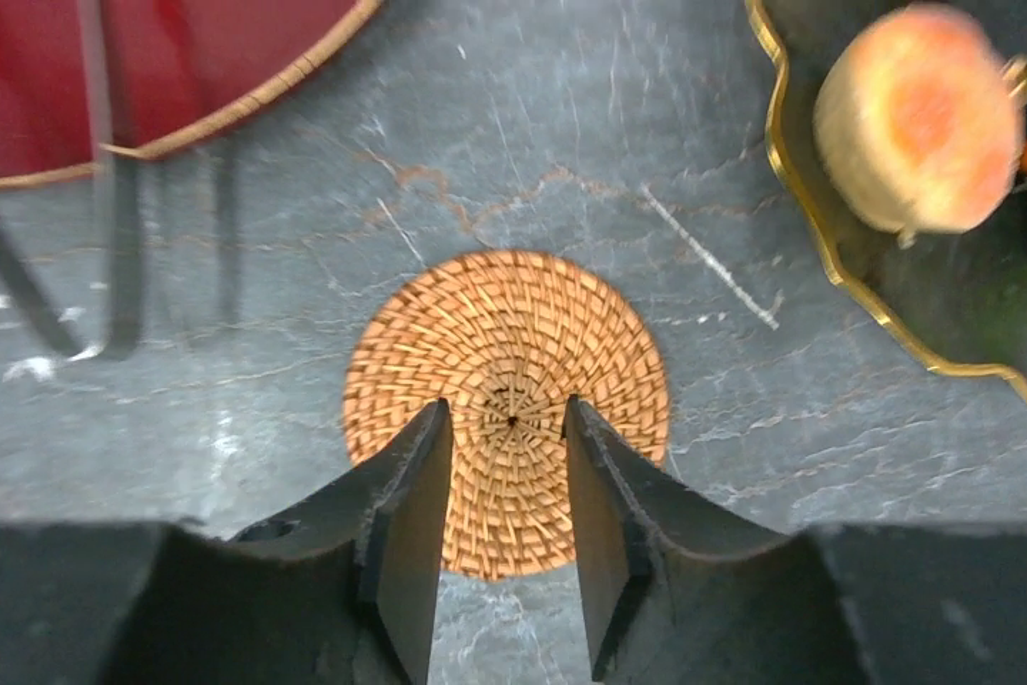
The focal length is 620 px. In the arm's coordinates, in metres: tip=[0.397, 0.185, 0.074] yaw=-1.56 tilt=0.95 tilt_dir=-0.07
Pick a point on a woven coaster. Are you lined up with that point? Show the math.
Woven coaster: pixel (505, 357)
Going straight down, the gripper lands at: (490, 405)
Gap right in the image ≈ 0.005 m
Gap up in the image ≈ 0.016 m
Image right, in the arm's axes = (cos(yaw), sin(yaw)) = (cos(-1.56), sin(-1.56)) = (0.011, -1.000)
Image up, in the arm's axes = (-sin(yaw), cos(yaw)) = (1.000, 0.011)
Move = gap right × image right + gap up × image up = 0.005 × (0.011, -1.000) + 0.016 × (1.000, 0.011) = (0.016, -0.005) m
New position = tip + move = (0.397, 0.185) + (0.016, -0.005) = (0.413, 0.180) m
Distance to move = √(0.016² + (-0.005)²) = 0.017 m
Lined up (within 0.02 m)? 0.017 < 0.02, so yes
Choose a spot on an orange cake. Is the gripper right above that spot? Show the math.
Orange cake: pixel (919, 119)
Going straight down, the gripper lands at: (490, 405)
Gap right in the image ≈ 0.115 m
Gap up in the image ≈ 0.080 m
Image right, in the arm's axes = (cos(yaw), sin(yaw)) = (cos(-1.56), sin(-1.56)) = (0.011, -1.000)
Image up, in the arm's axes = (-sin(yaw), cos(yaw)) = (1.000, 0.011)
Move = gap right × image right + gap up × image up = 0.115 × (0.011, -1.000) + 0.080 × (1.000, 0.011) = (0.081, -0.114) m
New position = tip + move = (0.397, 0.185) + (0.081, -0.114) = (0.478, 0.071) m
Distance to move = √(0.081² + (-0.114)²) = 0.140 m
Lined up (within 0.02 m)? 0.140 ≥ 0.02, so no
